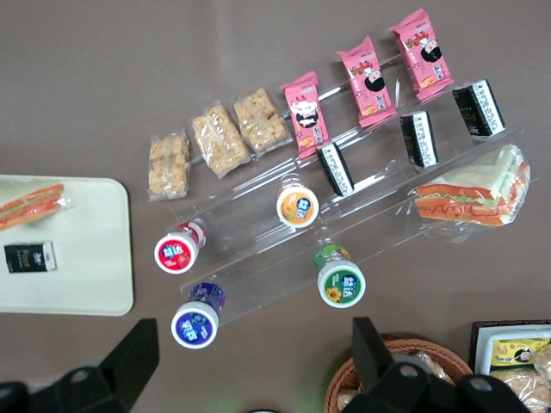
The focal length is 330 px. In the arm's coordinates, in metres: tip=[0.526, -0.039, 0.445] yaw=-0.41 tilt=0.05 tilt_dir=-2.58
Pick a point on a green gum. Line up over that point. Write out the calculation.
Green gum: pixel (342, 282)
Going straight down, the gripper lands at: (279, 210)
Gap right in the picture ~ 0.073 m
Gap up in the picture ~ -0.076 m
Picture right, in the arm's axes = (cos(yaw), sin(yaw)) = (cos(-0.41), sin(-0.41)) = (0.917, -0.399)
Picture up, in the arm's axes = (-sin(yaw), cos(yaw)) = (0.399, 0.917)
Move = gap right * picture right + gap up * picture up = 0.073 * (0.917, -0.399) + (-0.076) * (0.399, 0.917) = (0.037, -0.099) m
New position = tip + move = (0.526, -0.039) + (0.037, -0.099) = (0.563, -0.138) m
Distance to move = sqrt(0.037**2 + (-0.099)**2) = 0.106 m
Lined up before moving (within 0.02 m)? 0.106 >= 0.02, so no
